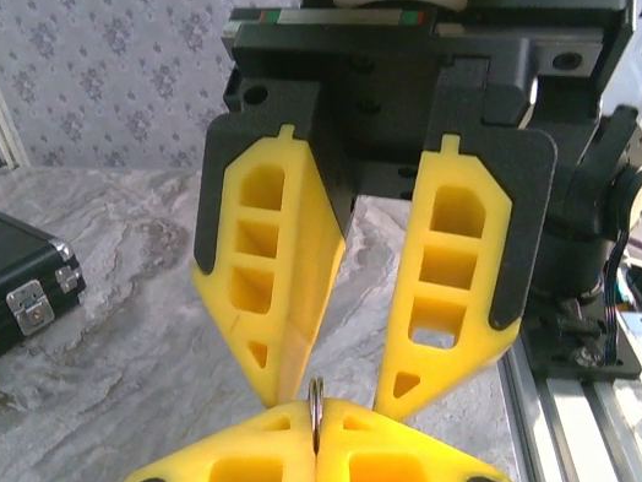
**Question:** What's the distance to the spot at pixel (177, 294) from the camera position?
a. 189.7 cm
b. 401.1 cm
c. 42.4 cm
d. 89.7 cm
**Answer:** c.

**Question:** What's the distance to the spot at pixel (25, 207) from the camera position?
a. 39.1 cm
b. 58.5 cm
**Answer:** b.

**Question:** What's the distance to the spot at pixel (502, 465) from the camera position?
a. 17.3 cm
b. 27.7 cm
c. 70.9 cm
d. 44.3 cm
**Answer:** b.

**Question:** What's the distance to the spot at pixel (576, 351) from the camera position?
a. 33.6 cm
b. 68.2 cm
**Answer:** a.

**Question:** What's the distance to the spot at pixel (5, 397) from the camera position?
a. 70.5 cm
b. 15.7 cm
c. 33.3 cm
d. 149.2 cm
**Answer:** c.

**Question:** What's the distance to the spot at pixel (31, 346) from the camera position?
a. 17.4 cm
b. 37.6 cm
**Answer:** b.

